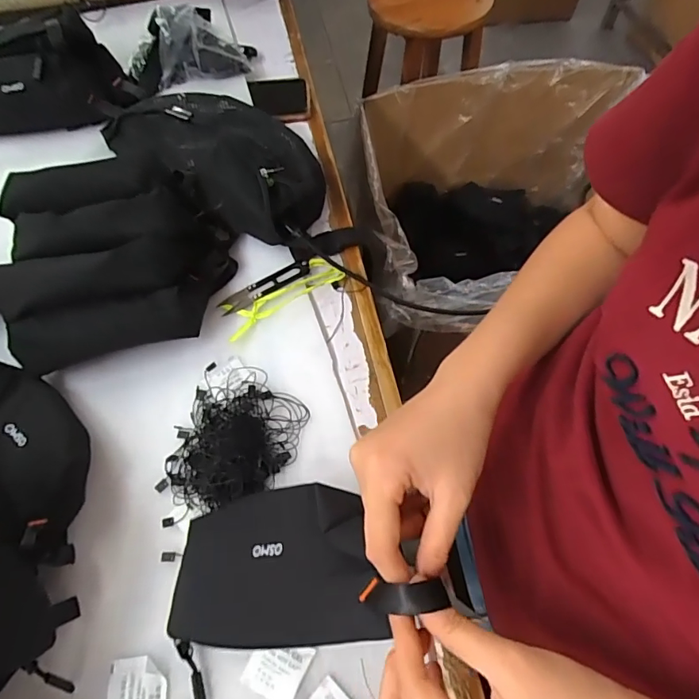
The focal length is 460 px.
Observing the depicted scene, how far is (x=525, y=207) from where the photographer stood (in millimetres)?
1150

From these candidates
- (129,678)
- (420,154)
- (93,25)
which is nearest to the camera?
(129,678)

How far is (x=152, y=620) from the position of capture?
351mm

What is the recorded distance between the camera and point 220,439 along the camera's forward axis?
39.2cm

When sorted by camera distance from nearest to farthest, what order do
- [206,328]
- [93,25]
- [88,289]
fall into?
[88,289] < [206,328] < [93,25]

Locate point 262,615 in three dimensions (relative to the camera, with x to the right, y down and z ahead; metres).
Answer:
(-0.056, 0.172, 0.299)

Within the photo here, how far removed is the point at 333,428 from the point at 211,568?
0.15 metres

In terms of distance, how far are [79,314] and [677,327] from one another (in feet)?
1.44

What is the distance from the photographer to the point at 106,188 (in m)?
0.44

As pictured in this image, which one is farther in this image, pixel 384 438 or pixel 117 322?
pixel 117 322

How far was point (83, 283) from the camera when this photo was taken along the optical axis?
410 millimetres

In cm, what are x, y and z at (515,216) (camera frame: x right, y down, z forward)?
(41.4, -33.1, 114.8)

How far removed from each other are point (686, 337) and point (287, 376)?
12.49 inches

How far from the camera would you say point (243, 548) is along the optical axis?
0.33m

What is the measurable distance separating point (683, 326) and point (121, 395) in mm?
439

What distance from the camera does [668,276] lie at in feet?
0.71

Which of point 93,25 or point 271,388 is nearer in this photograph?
point 271,388

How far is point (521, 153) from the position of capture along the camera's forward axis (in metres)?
1.09

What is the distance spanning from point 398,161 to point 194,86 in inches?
20.50

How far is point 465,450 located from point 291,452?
0.624ft

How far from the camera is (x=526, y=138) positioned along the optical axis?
1059mm

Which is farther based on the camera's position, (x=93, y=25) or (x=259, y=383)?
(x=93, y=25)

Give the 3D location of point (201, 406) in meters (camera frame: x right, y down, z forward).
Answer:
(-0.137, 0.053, 0.427)
